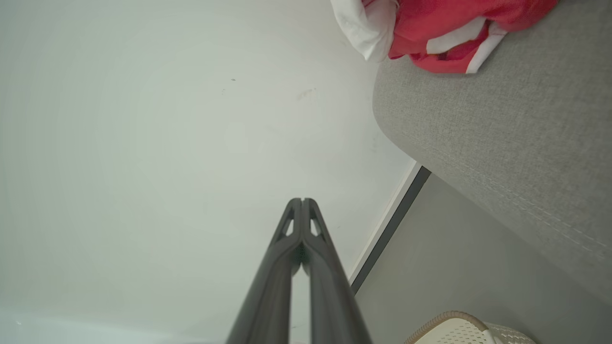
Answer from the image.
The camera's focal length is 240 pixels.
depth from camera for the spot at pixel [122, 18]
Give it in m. Roughly 0.453 m from the viewpoint.
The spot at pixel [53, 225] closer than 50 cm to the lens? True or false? False
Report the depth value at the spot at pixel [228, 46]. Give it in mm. It's 495 mm away.
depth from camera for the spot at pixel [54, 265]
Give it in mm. 731 mm from the camera.
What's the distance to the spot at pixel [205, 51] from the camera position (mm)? Around 496 mm.
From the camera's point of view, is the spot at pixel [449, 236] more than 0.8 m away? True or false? False
